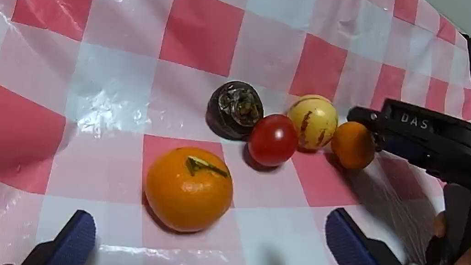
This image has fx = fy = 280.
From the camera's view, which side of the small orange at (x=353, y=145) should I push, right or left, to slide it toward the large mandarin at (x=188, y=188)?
right
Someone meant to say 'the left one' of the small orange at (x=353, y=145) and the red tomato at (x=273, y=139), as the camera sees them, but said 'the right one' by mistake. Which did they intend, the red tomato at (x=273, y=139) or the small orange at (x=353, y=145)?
the red tomato
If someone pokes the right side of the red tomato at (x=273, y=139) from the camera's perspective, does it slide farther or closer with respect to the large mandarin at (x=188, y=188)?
closer
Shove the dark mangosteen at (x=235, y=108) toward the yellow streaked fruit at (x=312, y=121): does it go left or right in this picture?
right
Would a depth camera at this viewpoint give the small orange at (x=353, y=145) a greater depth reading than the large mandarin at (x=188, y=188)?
yes
